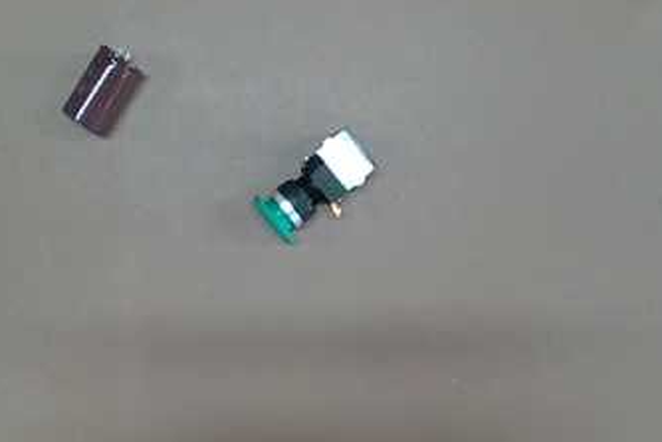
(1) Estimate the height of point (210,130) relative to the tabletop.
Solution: 0 mm.
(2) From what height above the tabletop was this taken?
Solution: 532 mm.
